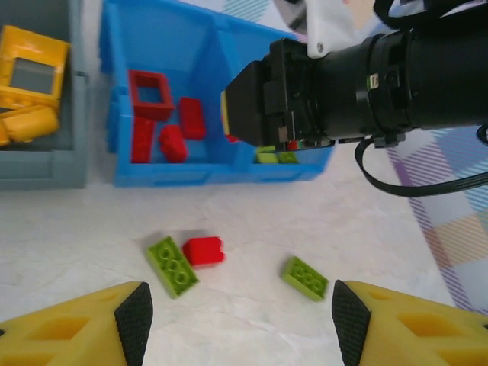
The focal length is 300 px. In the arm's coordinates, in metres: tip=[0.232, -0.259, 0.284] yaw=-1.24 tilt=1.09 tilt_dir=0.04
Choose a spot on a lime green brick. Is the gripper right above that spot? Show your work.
Lime green brick: at (168, 261)
Spot straight below the gripper: (111, 347)
Error right in the picture ≈ 0.042 m
Error up in the picture ≈ 0.087 m
Picture right, in the arm's axes = (cos(yaw), sin(yaw)) = (cos(-1.24), sin(-1.24)) = (0.325, -0.946)
Picture up, in the arm's axes = (-sin(yaw), cos(yaw)) = (0.946, 0.325)
Move = error right × picture right + error up × picture up = 0.042 × (0.325, -0.946) + 0.087 × (0.946, 0.325) = (0.096, -0.011) m
Target = tip + move = (0.232, -0.259) + (0.096, -0.011) = (0.328, -0.270) m
Length of the move = √(0.096² + (-0.011)²) = 0.097 m
Lined up (within 0.02 m)? 0.097 ≥ 0.02, so no
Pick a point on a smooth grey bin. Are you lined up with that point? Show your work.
Smooth grey bin: at (51, 162)
Spot straight below the gripper: (111, 347)
Error right in the picture ≈ -0.096 m
Error up in the picture ≈ 0.150 m
Picture right, in the arm's axes = (cos(yaw), sin(yaw)) = (cos(-1.24), sin(-1.24)) = (0.325, -0.946)
Picture up, in the arm's axes = (-sin(yaw), cos(yaw)) = (0.946, 0.325)
Move = error right × picture right + error up × picture up = -0.096 × (0.325, -0.946) + 0.150 × (0.946, 0.325) = (0.111, 0.140) m
Target = tip + move = (0.232, -0.259) + (0.111, 0.140) = (0.343, -0.119) m
Length of the move = √(0.111² + 0.140²) = 0.179 m
Lined up (within 0.02 m)? 0.179 ≥ 0.02, so no
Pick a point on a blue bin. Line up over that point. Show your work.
Blue bin: at (200, 47)
Spot straight below the gripper: (111, 347)
Error right in the picture ≈ 0.033 m
Error up in the picture ≈ 0.402 m
Picture right, in the arm's axes = (cos(yaw), sin(yaw)) = (cos(-1.24), sin(-1.24)) = (0.325, -0.946)
Picture up, in the arm's axes = (-sin(yaw), cos(yaw)) = (0.946, 0.325)
Move = error right × picture right + error up × picture up = 0.033 × (0.325, -0.946) + 0.402 × (0.946, 0.325) = (0.391, 0.099) m
Target = tip + move = (0.232, -0.259) + (0.391, 0.099) = (0.623, -0.160) m
Length of the move = √(0.391² + 0.099²) = 0.403 m
Lined up before moving (within 0.02 m)? 0.403 ≥ 0.02, so no
